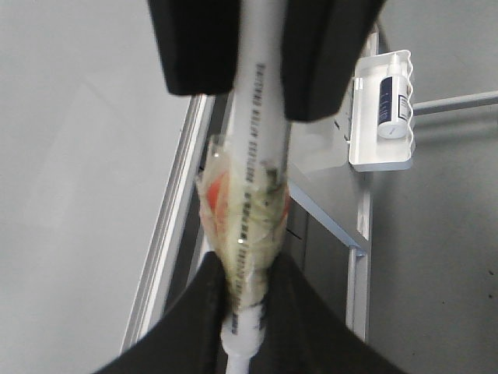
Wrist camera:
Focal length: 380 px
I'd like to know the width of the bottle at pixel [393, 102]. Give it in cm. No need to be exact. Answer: 4 cm.
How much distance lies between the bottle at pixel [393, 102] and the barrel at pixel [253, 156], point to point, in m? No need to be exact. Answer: 0.52 m.
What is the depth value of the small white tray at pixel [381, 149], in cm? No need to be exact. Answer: 55 cm.
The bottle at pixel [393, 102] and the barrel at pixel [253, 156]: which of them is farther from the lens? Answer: The bottle.
